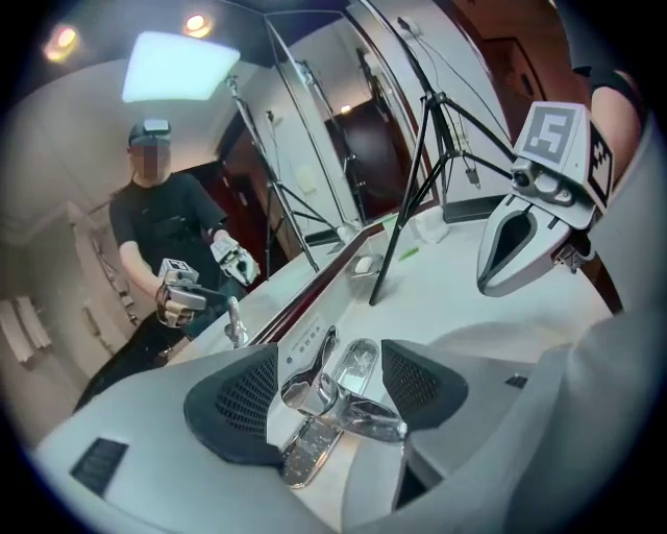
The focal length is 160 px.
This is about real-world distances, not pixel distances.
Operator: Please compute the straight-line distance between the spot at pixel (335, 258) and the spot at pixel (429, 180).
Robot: Approximately 276 mm
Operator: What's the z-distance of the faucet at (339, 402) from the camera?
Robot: Approximately 147 mm
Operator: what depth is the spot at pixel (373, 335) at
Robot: Approximately 295 mm
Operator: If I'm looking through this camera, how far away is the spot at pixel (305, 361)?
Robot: Approximately 273 mm
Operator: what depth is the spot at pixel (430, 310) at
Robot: Approximately 288 mm
